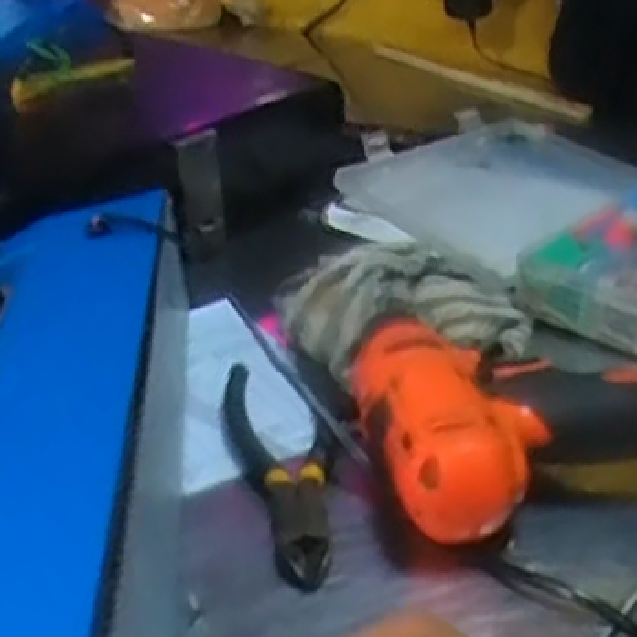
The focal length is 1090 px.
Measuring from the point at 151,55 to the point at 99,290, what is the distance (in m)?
0.369

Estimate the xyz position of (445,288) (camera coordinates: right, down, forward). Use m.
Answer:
(0.066, -0.016, 0.563)

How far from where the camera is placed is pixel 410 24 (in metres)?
1.069

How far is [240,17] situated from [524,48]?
33.8 cm

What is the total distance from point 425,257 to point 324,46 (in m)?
0.617

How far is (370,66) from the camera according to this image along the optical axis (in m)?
1.083

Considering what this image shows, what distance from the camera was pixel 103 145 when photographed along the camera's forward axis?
69.6 centimetres

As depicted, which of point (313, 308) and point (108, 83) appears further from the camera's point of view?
point (108, 83)

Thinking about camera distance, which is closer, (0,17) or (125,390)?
(125,390)

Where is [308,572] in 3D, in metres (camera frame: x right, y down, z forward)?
(-0.004, 0.092, 0.402)

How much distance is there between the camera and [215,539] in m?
0.431

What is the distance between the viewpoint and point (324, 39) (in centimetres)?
113.8

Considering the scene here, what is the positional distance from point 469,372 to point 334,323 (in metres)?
0.106

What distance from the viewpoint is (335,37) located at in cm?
112.8

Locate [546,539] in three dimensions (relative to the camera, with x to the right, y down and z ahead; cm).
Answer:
(8.7, 8.4, 41.6)

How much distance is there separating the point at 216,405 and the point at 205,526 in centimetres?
8.5

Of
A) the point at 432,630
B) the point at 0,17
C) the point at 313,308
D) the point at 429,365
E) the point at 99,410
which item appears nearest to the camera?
the point at 432,630

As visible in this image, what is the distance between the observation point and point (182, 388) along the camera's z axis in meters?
0.513

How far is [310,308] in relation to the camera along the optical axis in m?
0.539

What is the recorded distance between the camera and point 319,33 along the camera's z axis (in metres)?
1.160

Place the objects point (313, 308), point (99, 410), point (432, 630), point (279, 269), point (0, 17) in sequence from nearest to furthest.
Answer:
point (432, 630) → point (99, 410) → point (313, 308) → point (279, 269) → point (0, 17)

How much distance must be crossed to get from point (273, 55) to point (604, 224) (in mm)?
664
